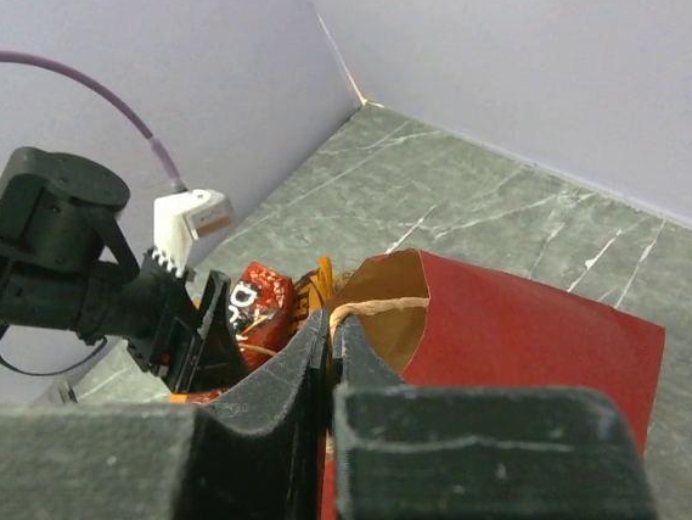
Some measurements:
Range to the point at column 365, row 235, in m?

Looks like 0.701m.

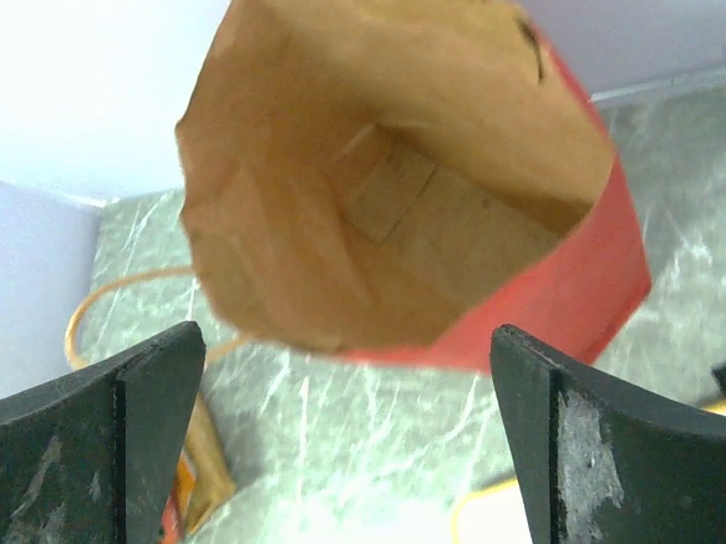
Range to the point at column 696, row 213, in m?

Looks like 0.401m.

